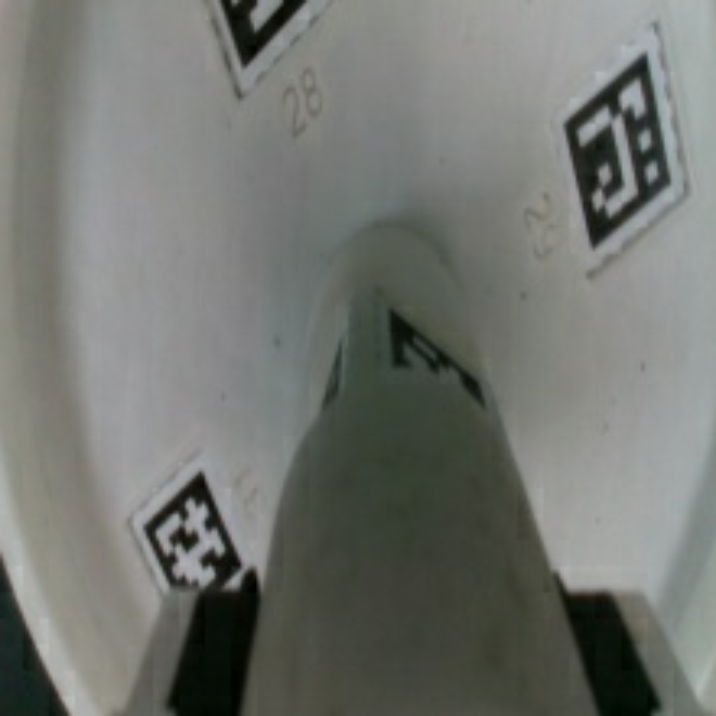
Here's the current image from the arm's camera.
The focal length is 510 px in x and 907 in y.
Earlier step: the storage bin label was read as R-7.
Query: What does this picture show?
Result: A close view looking down on a pale round surface with black-and-white square markers and handwritten numbers, with a large greyish tapered shape in front.
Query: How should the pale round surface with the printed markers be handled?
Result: Hold it by its rim and avoid rubbing or covering the printed markers.
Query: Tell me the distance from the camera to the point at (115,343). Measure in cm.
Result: 13.4cm.
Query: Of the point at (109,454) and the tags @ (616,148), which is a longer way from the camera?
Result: The point at (109,454).
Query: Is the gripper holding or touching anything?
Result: A large greyish tapered shape sits between the dark parts at the bottom edge, but it isn't clear whether it is being held or is part of the gripper.
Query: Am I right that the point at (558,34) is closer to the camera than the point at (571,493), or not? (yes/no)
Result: Yes.
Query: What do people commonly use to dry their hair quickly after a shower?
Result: A hair dryer
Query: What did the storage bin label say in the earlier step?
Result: R-7
